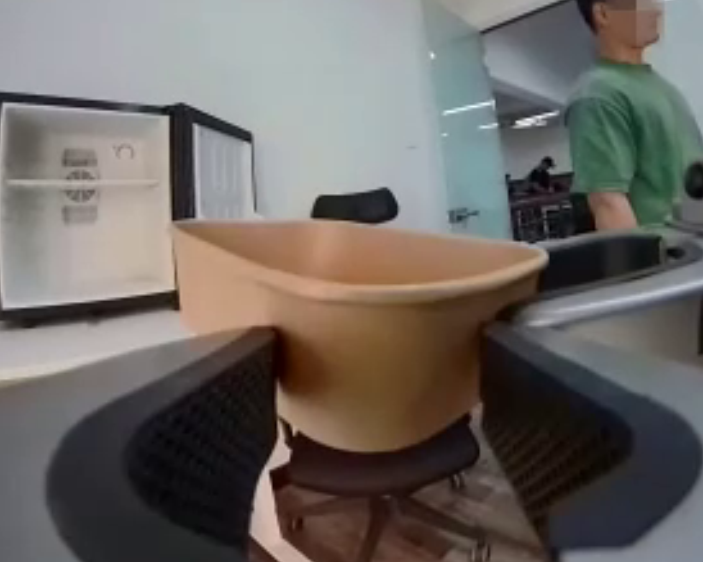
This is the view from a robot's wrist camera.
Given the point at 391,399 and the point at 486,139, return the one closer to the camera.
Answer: the point at 391,399
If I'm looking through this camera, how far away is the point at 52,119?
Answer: around 71.9 centimeters
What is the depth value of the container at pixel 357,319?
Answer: around 11.0 centimeters
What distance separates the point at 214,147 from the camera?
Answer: around 96.6 centimeters
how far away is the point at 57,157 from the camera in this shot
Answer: around 84.3 centimeters
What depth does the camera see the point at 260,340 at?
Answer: around 11.5 centimeters
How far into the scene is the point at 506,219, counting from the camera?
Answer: around 265.1 centimeters
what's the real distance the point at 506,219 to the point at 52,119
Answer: around 265.4 centimeters
